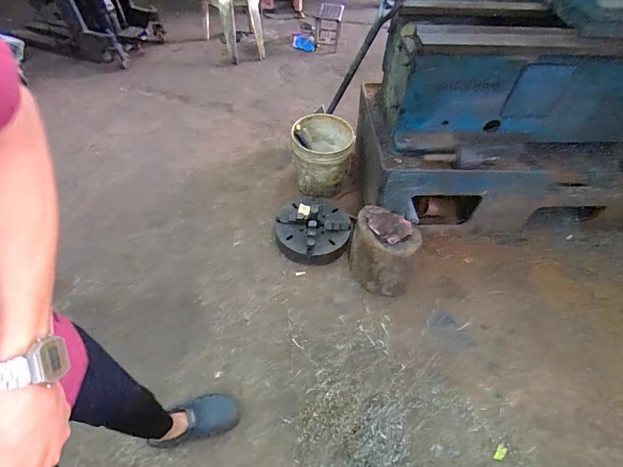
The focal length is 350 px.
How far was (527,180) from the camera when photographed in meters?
1.454

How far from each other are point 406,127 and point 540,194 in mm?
690

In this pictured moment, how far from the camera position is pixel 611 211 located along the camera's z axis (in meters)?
1.642

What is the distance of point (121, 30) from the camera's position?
2.290 metres

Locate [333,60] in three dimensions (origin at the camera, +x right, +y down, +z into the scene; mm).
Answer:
(160, -1240, 2516)

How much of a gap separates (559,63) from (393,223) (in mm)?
814

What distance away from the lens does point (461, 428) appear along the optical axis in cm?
115.3

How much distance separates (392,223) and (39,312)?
123.8cm

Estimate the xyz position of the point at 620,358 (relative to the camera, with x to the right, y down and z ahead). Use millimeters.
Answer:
(1197, 482, 1355)

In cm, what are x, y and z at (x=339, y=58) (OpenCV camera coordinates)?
(20.1, -124.1, 248.7)

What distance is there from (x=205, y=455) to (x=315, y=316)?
575 mm

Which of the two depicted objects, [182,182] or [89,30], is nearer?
[182,182]

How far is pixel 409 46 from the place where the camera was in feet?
3.951

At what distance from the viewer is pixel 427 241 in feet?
5.323

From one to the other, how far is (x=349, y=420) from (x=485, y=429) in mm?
482

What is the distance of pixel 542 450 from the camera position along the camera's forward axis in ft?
3.754

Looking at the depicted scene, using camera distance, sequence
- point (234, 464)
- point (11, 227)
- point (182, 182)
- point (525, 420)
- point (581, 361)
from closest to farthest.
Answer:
point (11, 227) < point (234, 464) < point (525, 420) < point (581, 361) < point (182, 182)

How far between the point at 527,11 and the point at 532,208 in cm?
79.2

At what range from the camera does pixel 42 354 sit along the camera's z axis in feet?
0.894

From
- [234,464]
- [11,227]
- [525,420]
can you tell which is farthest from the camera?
[525,420]

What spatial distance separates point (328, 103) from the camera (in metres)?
2.078

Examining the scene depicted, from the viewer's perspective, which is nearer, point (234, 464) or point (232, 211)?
point (234, 464)

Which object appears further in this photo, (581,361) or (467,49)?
(581,361)
